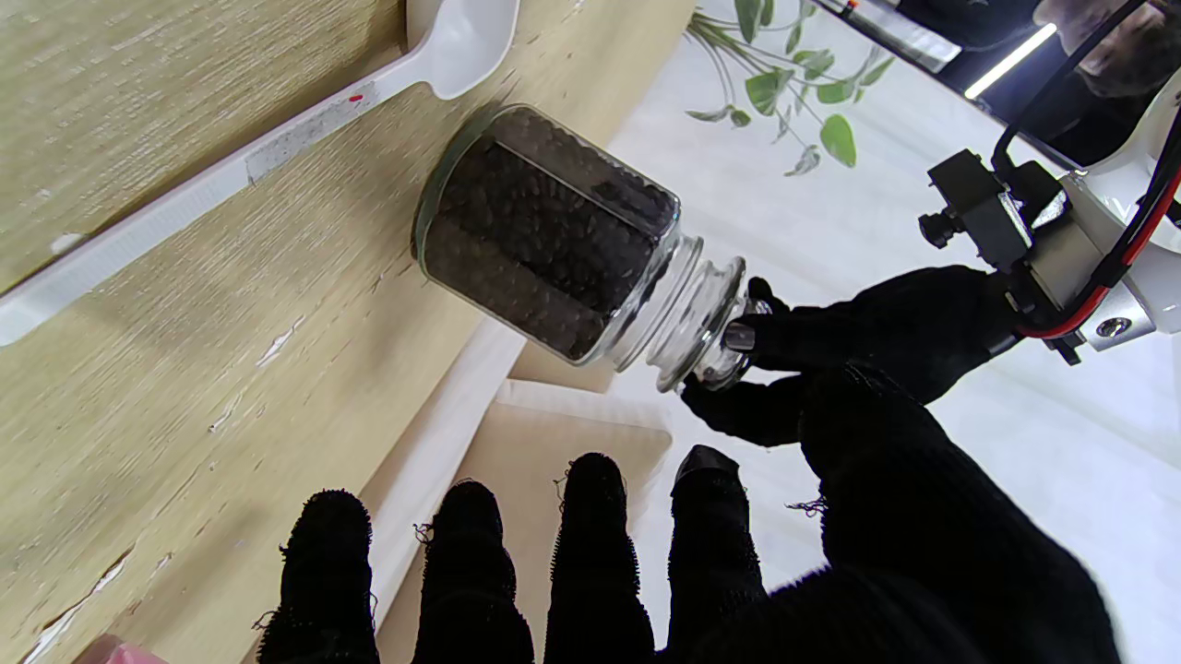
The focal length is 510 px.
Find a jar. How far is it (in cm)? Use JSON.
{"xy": [551, 241], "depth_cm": 25.3}
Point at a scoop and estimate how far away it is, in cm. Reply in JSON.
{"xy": [461, 42], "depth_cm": 17.8}
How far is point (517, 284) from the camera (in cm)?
26.2
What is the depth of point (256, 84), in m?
0.128
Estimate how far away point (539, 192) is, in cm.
25.4
